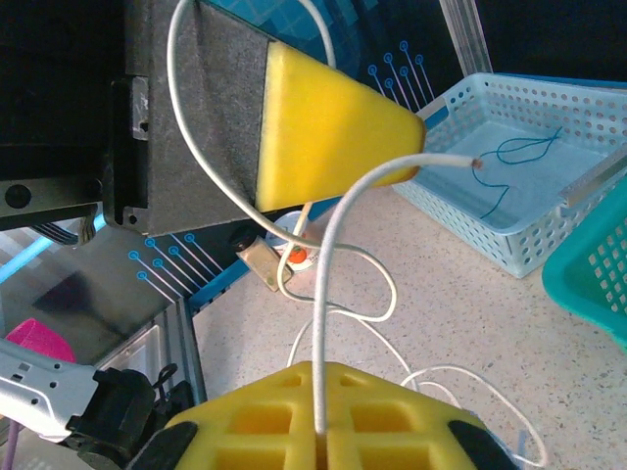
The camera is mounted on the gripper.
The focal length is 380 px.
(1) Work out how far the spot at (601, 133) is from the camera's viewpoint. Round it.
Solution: 17 inches.
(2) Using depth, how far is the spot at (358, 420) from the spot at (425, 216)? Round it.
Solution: 19 inches.
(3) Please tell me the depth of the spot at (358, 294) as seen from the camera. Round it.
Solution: 20 inches.
